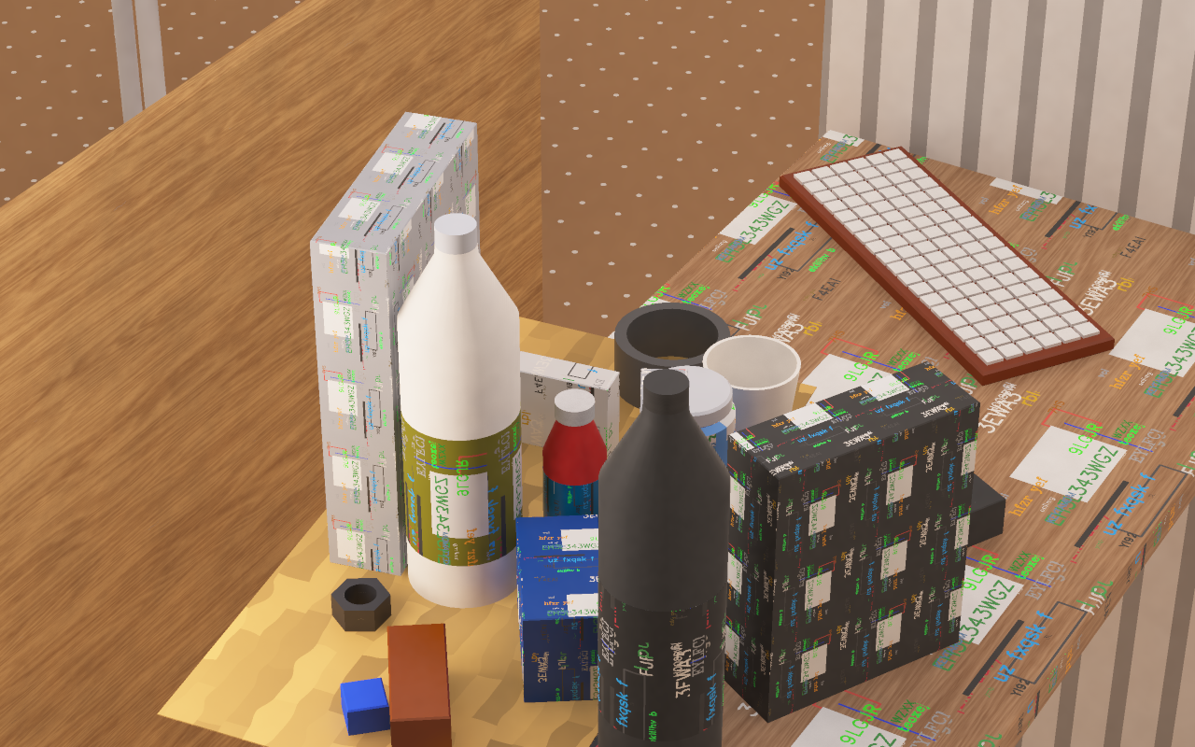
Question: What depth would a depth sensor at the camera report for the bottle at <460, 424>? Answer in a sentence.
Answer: The bottle at <460, 424> sits 2.12m from the camera.

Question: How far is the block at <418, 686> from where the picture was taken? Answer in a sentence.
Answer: The distance from the camera to the block at <418, 686> is 2.07m.

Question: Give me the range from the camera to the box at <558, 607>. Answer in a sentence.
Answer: The range from the camera to the box at <558, 607> is 2.09m.

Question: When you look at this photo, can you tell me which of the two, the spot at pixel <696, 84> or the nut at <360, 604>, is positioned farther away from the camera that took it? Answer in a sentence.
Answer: Of the spot at pixel <696, 84> and the nut at <360, 604>, the one sitting further away is the spot at pixel <696, 84>.

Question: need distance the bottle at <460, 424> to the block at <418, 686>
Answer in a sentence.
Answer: distance from the bottle at <460, 424> to the block at <418, 686> is roughly 0.19m

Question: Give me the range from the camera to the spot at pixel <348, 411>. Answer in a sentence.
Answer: From the viewpoint of this photo, the spot at pixel <348, 411> is 2.17m away.

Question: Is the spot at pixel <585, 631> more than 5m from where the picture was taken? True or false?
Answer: false

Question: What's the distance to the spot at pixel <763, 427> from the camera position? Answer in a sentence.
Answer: The range from the camera to the spot at pixel <763, 427> is 2.04m.

